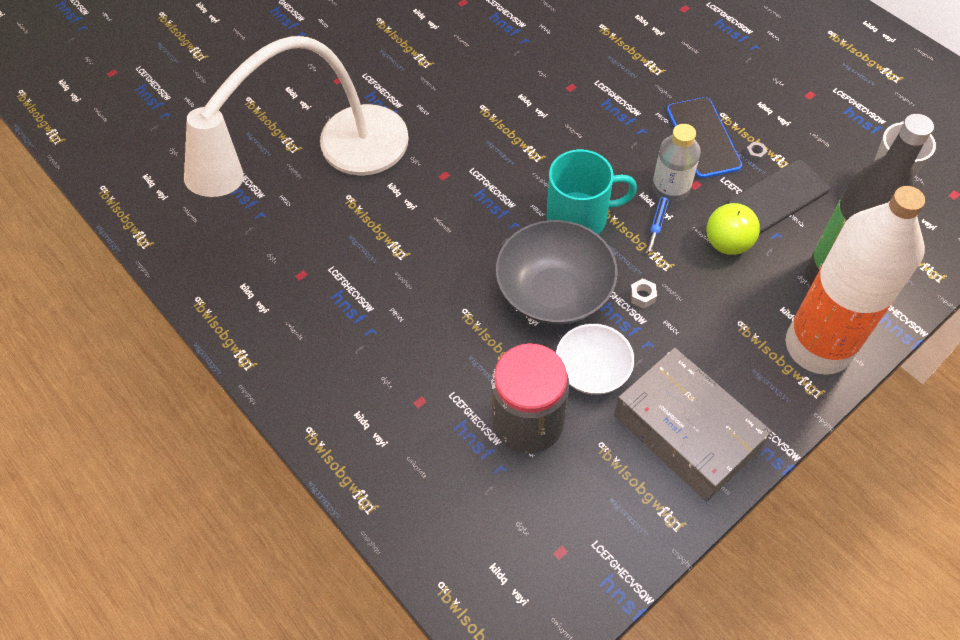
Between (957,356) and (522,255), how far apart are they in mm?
1259

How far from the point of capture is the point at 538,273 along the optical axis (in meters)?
1.273

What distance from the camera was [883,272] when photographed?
3.244 ft

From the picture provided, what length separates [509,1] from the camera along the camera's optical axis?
5.077ft

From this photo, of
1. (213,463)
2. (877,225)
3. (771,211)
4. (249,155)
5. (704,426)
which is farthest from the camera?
(213,463)

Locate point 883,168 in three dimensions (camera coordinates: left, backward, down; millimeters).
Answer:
(-459, -1060, -172)

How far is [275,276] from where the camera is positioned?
1286mm

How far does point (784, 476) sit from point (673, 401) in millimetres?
164

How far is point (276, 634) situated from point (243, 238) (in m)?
0.849

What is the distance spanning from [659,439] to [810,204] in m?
0.457

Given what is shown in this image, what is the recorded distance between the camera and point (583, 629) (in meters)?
1.041

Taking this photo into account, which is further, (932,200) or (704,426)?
(932,200)

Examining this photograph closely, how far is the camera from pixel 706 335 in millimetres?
1224

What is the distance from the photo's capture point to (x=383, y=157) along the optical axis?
4.475 feet

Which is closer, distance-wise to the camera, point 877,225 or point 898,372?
point 877,225

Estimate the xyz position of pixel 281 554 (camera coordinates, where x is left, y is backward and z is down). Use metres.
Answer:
(0.395, -1.852, 0.466)

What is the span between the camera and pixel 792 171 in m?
1.346
